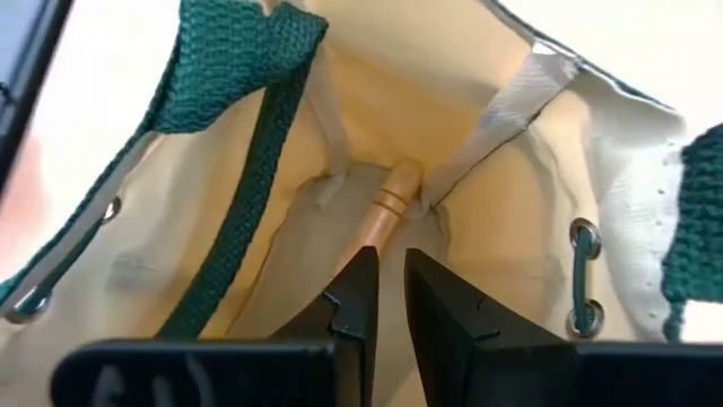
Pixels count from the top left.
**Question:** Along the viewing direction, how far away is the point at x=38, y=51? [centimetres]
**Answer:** ~28.7 cm

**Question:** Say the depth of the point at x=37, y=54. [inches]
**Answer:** ~11.3 in

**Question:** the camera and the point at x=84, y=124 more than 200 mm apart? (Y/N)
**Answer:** Y

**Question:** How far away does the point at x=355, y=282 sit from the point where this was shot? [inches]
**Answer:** ~3.2 in

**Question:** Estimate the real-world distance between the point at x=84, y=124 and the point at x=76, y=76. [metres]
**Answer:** ~0.048 m

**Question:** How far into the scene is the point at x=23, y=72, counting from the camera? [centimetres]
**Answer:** ~28.1 cm

